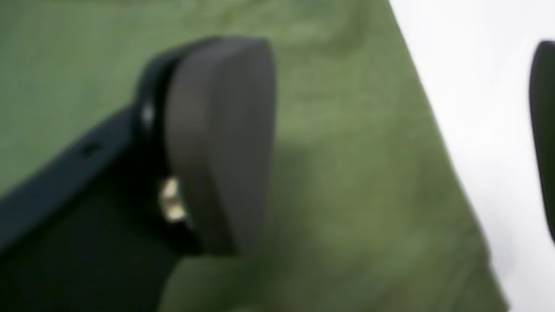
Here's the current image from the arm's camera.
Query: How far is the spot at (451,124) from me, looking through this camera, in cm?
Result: The depth of the spot at (451,124) is 23.4 cm.
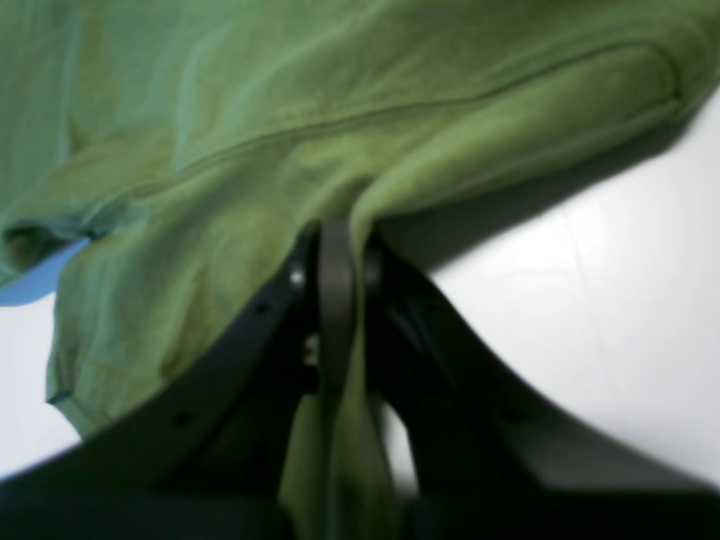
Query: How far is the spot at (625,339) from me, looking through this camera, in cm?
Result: The depth of the spot at (625,339) is 10.6 cm.
